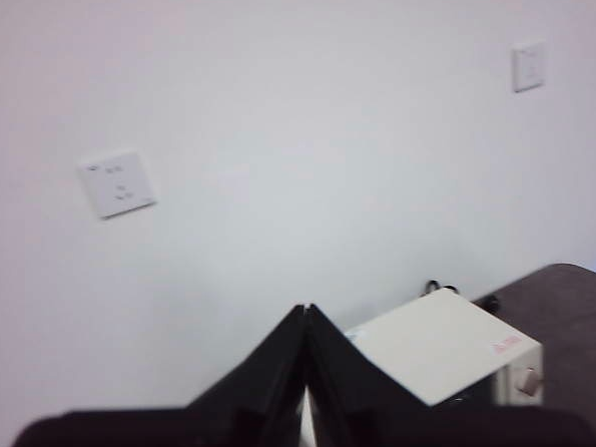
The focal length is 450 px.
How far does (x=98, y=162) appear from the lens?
701 mm

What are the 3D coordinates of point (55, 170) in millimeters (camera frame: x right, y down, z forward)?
(-358, -78, 682)

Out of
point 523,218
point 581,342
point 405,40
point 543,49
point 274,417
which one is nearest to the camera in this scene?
point 274,417

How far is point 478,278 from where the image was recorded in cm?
111.1

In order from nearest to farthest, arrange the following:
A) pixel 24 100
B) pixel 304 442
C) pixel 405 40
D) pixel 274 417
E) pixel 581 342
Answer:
pixel 274 417 < pixel 304 442 < pixel 24 100 < pixel 405 40 < pixel 581 342

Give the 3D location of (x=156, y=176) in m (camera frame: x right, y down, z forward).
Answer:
(-0.228, -0.075, 0.741)

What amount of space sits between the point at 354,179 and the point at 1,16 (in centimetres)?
60.5

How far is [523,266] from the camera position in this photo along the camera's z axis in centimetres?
116.3

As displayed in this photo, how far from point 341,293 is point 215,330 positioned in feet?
0.89

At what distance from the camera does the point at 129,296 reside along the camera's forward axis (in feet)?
2.57

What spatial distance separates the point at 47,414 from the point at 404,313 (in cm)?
63.8

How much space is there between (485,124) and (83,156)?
0.79 metres

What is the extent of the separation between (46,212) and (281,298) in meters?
0.44

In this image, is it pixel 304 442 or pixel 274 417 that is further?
pixel 304 442

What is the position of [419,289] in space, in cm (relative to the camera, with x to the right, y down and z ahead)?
(28.0, 15.2, 104.5)

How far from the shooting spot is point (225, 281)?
84.7 cm

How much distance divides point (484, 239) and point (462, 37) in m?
0.46

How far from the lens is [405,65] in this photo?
2.826 feet

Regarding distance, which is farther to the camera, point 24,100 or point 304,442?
point 24,100

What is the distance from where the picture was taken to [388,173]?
91.9 centimetres

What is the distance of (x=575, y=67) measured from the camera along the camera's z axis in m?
1.04

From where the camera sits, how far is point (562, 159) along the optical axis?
1107 mm

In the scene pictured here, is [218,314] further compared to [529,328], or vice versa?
[529,328]
